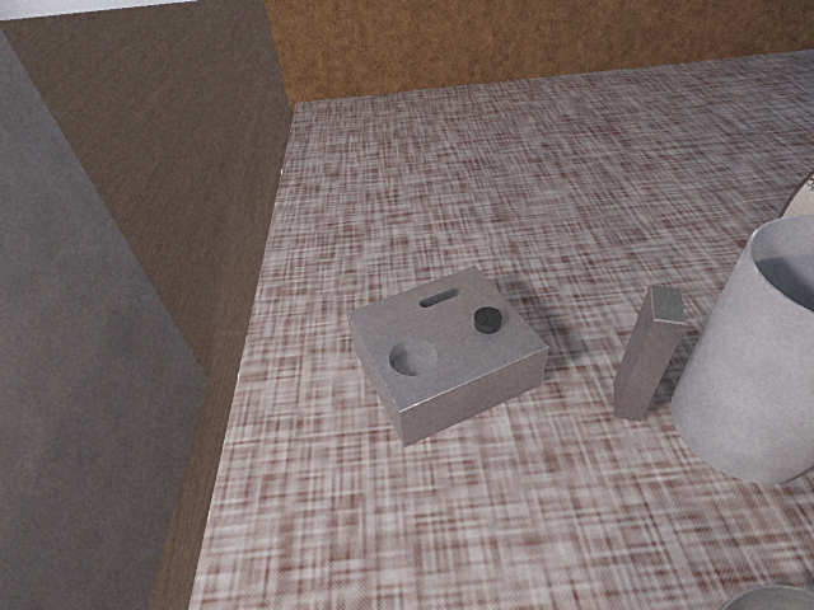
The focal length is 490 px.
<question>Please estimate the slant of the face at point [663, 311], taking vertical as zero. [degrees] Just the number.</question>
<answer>90</answer>
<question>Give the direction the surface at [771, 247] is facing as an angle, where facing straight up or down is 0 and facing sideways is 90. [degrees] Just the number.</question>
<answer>90</answer>
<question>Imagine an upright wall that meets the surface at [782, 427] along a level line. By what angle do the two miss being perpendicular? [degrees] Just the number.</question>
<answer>89</answer>
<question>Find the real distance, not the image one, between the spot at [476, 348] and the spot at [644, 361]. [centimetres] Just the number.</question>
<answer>9.5</answer>
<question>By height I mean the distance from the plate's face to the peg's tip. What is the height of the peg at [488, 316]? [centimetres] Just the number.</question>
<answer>0.7</answer>
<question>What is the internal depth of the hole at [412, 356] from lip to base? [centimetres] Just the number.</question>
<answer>1.3</answer>
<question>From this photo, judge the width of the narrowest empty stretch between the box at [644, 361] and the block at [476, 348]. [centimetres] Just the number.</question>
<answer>4.6</answer>
